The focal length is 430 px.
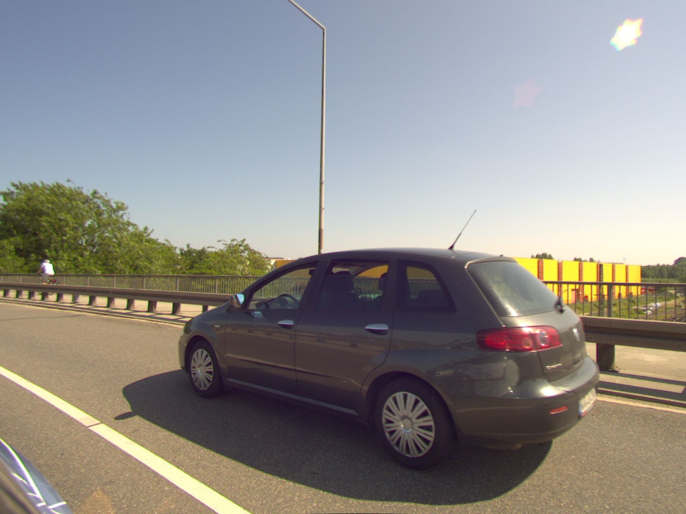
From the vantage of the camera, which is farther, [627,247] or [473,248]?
[473,248]

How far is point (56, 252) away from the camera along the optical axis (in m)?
32.8

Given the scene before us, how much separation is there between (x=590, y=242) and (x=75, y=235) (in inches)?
1495

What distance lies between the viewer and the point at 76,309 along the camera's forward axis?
14.7 m

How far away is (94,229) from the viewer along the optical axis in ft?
118

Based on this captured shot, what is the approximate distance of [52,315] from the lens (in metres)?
13.7

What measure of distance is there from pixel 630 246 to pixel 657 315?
1.42 ft

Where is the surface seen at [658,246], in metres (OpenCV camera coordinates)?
(1.86, -0.06, 2.44)

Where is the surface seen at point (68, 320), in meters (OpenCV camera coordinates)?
(-7.75, 1.75, 12.48)

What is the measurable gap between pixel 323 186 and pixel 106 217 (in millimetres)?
32115

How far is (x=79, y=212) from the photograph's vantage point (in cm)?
3459

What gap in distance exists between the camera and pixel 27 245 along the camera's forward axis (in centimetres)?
3306

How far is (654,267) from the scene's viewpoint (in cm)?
222

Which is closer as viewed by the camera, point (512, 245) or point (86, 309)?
point (512, 245)

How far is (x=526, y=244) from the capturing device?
274 centimetres

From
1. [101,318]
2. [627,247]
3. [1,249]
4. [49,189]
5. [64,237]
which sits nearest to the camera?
[627,247]

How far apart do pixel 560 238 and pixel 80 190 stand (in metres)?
40.1

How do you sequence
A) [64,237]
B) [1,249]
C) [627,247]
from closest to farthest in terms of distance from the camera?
[627,247] < [1,249] < [64,237]

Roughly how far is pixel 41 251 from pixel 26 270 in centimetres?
432

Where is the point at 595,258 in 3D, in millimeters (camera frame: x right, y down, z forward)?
(1441, 8, 2371)

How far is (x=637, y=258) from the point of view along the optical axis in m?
2.29

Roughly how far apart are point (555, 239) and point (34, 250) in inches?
1558
